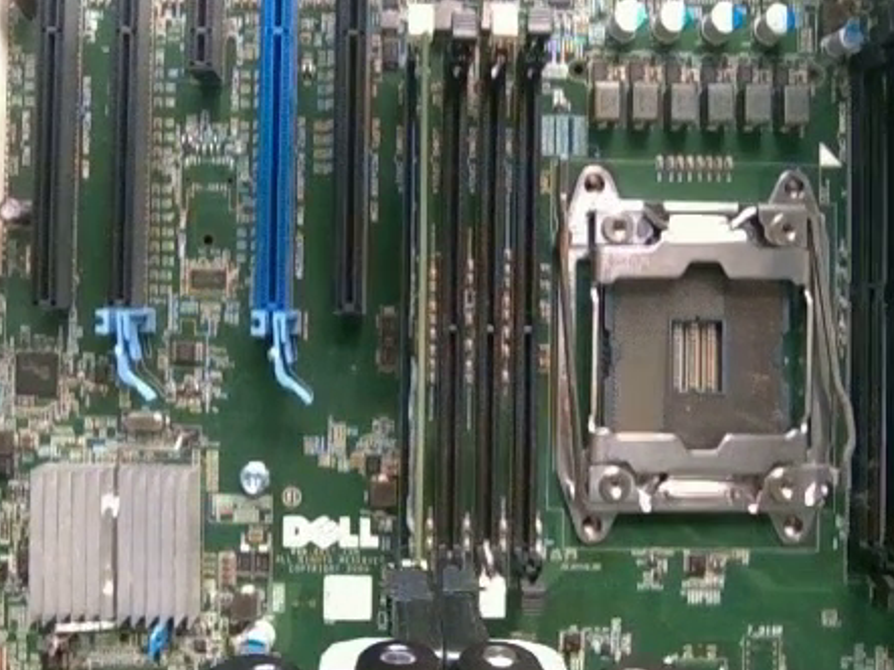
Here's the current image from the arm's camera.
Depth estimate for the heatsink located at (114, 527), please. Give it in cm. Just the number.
21

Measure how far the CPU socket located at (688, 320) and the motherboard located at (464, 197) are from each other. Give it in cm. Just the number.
7

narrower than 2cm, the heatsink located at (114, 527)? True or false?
False

